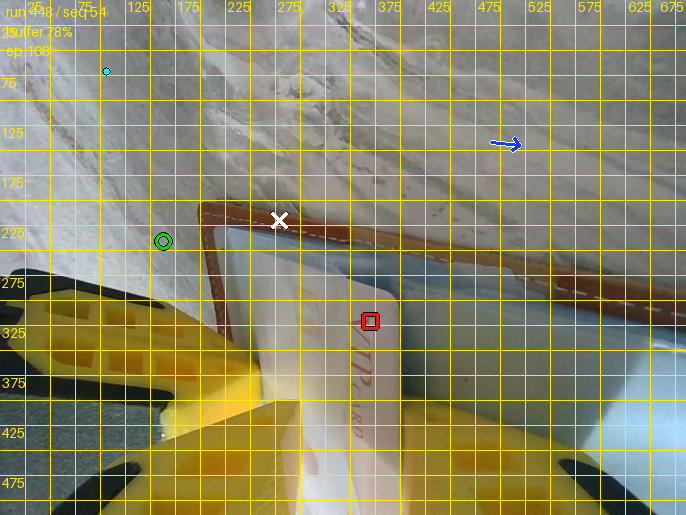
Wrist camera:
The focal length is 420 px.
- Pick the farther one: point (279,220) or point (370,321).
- point (279,220)
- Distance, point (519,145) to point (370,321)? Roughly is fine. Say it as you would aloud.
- four centimetres
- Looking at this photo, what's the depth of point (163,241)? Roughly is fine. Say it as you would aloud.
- sixteen centimetres
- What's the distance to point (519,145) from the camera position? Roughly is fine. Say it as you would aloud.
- seven centimetres
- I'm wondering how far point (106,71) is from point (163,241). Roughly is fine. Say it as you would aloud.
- six centimetres
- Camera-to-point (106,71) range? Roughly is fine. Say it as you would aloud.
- fourteen centimetres
